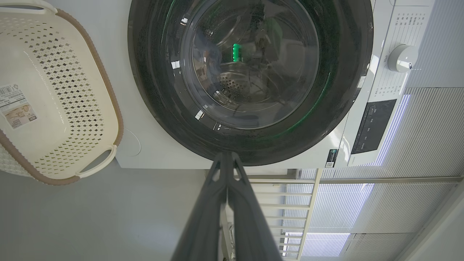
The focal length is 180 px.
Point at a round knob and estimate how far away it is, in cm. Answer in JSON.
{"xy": [403, 55], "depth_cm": 31.4}
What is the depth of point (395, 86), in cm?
34.9
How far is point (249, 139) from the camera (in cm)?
42.2
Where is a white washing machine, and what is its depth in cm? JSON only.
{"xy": [300, 116], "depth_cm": 38.5}
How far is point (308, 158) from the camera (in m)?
0.459
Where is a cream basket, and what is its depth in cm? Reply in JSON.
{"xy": [62, 121], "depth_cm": 40.9}
